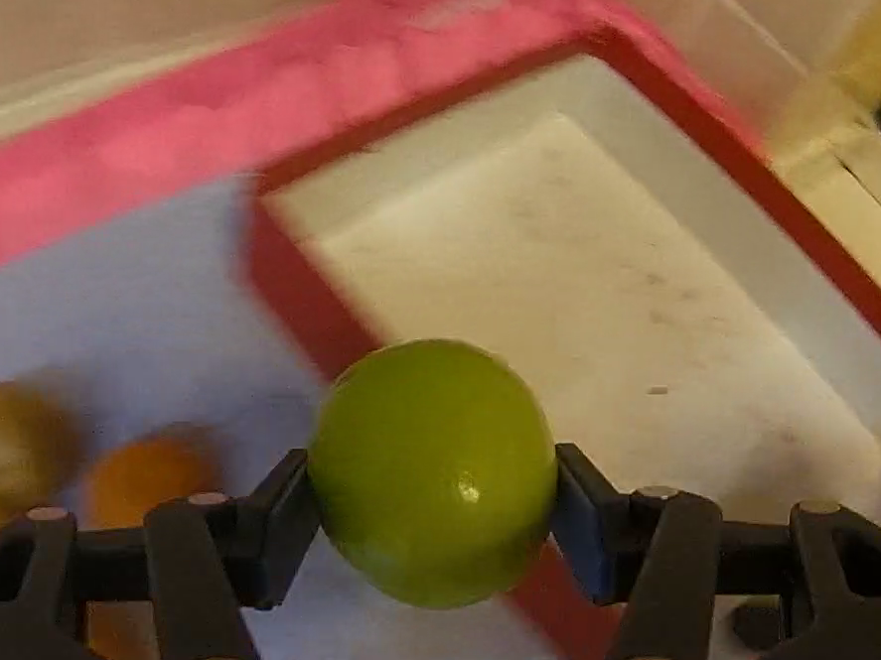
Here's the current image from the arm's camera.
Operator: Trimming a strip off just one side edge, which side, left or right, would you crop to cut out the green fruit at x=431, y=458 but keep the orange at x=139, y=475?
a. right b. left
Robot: a.
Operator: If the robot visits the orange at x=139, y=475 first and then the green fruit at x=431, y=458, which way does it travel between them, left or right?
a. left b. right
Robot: b.
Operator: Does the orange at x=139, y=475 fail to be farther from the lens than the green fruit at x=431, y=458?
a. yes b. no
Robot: b.
